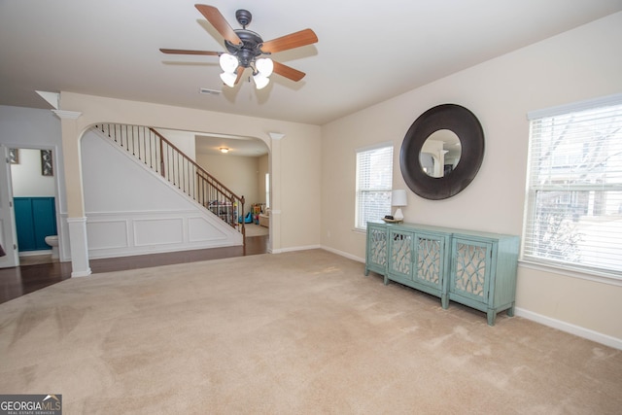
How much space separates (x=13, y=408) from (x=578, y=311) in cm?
437

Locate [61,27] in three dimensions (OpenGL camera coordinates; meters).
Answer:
(-2.25, 1.62, -2.35)

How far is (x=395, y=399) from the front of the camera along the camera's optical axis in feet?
5.44

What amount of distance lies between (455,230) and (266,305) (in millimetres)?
2382

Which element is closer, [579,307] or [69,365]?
[69,365]

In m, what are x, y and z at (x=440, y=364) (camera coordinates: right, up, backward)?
(0.99, -1.20, -1.98)

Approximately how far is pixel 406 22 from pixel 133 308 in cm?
401

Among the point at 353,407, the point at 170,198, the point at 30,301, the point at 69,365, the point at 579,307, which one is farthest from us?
the point at 170,198

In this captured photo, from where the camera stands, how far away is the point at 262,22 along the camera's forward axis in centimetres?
227

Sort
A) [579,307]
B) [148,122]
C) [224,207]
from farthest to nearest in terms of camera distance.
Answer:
[224,207] → [148,122] → [579,307]

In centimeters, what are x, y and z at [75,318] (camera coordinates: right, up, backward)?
(-246, -116, -271)

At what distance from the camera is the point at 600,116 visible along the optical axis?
224cm

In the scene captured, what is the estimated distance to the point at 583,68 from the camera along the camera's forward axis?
230 cm

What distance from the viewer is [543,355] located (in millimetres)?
2100

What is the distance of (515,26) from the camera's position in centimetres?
230

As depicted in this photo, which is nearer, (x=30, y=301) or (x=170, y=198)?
(x=30, y=301)

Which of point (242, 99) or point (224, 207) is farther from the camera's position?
point (224, 207)

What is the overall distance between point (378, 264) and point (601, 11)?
3268 mm

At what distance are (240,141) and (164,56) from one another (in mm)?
4832

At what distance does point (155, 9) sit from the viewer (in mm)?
2104

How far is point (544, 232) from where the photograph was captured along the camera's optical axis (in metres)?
2.59

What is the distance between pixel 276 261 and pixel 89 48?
380 centimetres

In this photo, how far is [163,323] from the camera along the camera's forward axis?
8.59ft
